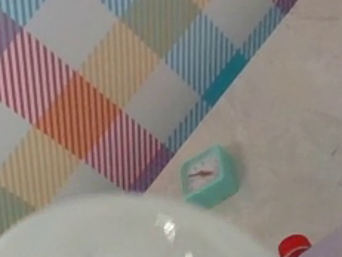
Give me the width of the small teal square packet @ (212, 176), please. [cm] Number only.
7.5
